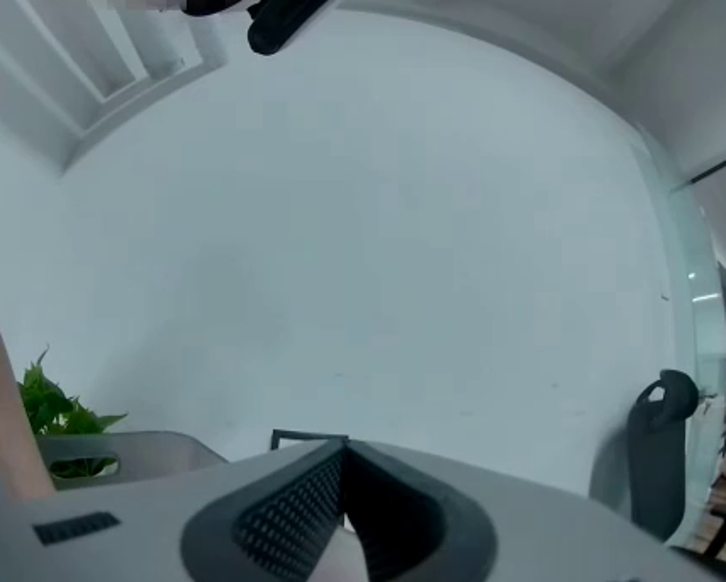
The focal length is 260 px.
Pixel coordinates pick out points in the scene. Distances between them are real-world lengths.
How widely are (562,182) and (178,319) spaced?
104.4 centimetres

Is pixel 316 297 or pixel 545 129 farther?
pixel 545 129

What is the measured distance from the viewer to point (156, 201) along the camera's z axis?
47.7 cm

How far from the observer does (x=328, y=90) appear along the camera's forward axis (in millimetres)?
619

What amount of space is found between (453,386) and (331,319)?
26.8cm

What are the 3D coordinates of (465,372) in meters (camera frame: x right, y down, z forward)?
(0.205, 0.157, 0.471)

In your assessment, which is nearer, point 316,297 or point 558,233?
point 316,297

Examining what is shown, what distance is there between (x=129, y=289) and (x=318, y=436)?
493mm

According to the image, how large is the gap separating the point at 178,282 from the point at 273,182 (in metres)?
0.287

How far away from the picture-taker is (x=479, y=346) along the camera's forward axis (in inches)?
19.19

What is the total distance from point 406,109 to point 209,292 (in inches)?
26.33

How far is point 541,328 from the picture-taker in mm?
519

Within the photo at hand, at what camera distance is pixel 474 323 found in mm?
498

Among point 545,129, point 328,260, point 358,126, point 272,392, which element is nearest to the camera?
point 272,392

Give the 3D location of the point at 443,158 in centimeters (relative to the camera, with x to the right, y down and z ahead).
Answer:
(19.9, -32.8, 59.5)

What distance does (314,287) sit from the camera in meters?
0.472

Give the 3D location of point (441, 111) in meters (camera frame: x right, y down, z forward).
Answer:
(0.224, -0.509, 0.646)

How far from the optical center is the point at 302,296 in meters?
0.465

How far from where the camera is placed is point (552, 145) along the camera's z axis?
0.685 metres

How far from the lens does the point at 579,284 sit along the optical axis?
0.565m

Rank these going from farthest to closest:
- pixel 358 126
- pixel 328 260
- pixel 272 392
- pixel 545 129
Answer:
1. pixel 545 129
2. pixel 358 126
3. pixel 328 260
4. pixel 272 392

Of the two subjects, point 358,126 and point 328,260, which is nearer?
point 328,260

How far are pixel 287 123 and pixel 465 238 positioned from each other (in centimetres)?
50.5
